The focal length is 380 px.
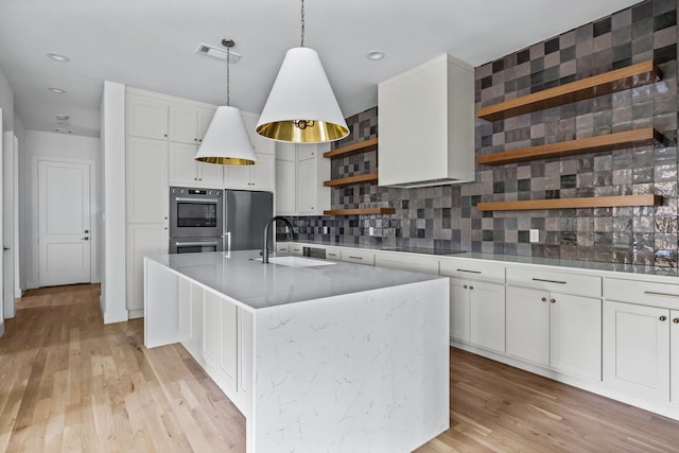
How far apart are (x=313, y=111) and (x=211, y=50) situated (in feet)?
6.66

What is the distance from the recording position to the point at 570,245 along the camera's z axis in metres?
2.93

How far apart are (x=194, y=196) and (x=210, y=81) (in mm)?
1406

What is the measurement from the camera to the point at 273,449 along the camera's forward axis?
1.35 meters

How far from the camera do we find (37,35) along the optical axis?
3061 millimetres

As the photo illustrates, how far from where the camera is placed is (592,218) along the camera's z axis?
2811mm

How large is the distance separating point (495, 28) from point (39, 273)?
291 inches

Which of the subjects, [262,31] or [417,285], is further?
[262,31]

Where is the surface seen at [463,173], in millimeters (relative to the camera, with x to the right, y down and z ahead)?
(1153, -495, 3514)

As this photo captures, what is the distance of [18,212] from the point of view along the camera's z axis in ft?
17.1

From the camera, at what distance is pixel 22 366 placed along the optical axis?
287cm

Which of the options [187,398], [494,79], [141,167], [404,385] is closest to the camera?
[404,385]

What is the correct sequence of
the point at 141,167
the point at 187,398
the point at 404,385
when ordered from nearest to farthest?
the point at 404,385 → the point at 187,398 → the point at 141,167

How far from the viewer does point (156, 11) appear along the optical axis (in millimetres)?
2707

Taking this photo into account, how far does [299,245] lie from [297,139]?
9.70ft

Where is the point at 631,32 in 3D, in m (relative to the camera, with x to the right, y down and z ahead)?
(2.05, -1.36, 2.64)

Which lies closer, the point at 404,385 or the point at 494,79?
the point at 404,385

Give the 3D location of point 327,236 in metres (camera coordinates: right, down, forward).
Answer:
(-0.19, 0.15, 5.76)

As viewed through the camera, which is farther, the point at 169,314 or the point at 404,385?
the point at 169,314

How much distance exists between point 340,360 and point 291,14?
2434mm

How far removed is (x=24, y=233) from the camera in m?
6.01

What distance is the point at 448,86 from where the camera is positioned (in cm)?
336

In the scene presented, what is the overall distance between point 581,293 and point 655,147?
43.8 inches
